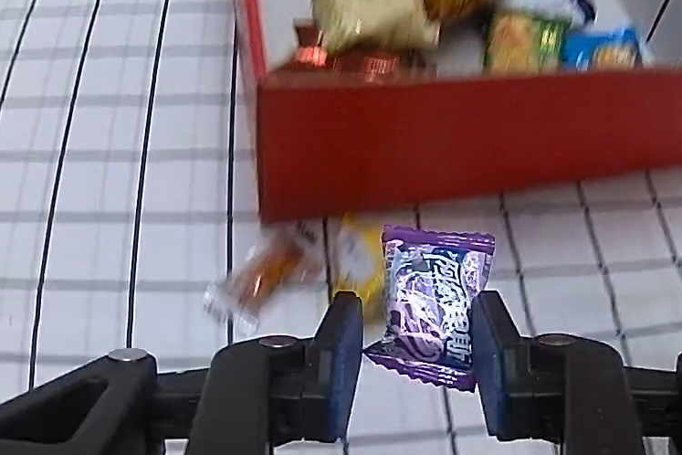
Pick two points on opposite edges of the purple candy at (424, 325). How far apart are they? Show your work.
True size ≈ 3.5 cm
Edge pixels: (417, 378), (439, 231)
Size in the image = √((439 − 417)² + (378 − 231)²) = 149 px
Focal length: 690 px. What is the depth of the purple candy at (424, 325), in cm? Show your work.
Depth = focal length × true size / size in the image = 690 × 3.5 / 149 = 16.2 cm
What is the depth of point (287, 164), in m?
0.29
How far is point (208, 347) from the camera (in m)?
0.29
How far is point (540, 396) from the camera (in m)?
0.10
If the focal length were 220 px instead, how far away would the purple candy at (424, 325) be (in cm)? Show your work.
Depth = focal length × true size / size in the image = 220 × 3.5 / 149 = 5.2 cm
